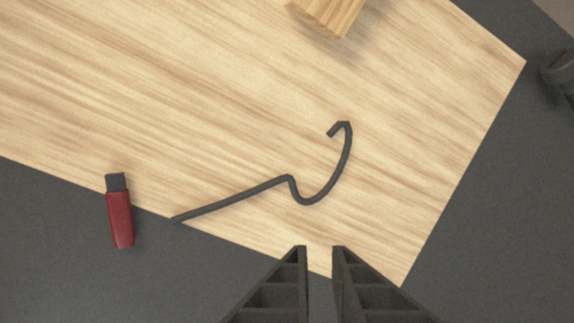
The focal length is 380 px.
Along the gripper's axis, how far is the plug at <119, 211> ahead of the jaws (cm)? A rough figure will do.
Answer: 9 cm
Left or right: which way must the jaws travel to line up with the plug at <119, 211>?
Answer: left
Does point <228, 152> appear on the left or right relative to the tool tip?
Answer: left
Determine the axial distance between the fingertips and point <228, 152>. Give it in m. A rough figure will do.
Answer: 0.12 m
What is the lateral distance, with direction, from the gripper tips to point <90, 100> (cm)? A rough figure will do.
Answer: 14 cm to the left
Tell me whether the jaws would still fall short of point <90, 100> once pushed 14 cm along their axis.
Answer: no
